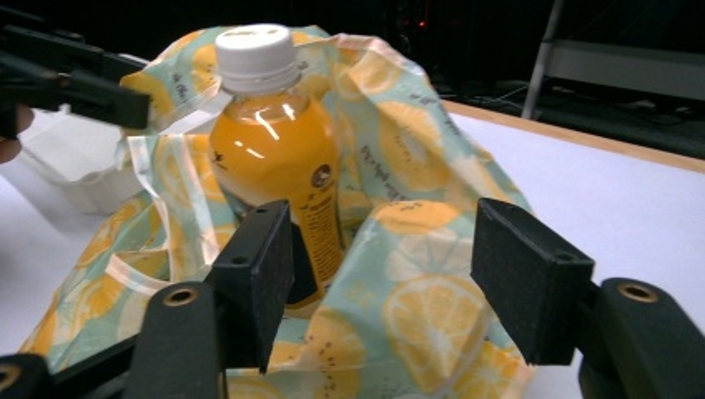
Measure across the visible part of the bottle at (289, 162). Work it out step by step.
True span ≈ 5.2 cm
Endpoints: (225, 192), (335, 142)
Apparent span = √((335 - 225)² + (192 - 142)²) = 121 px
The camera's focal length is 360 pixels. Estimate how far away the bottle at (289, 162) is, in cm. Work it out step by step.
Distance from the camera = focal length · true span / apparent span = 360 · 5.2 / 121 = 15.5 cm
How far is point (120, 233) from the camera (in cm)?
20.2
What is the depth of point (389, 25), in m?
1.651
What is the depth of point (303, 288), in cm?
19.6
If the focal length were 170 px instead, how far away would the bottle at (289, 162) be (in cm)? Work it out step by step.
Distance from the camera = focal length · true span / apparent span = 170 · 5.2 / 121 = 7.3 cm
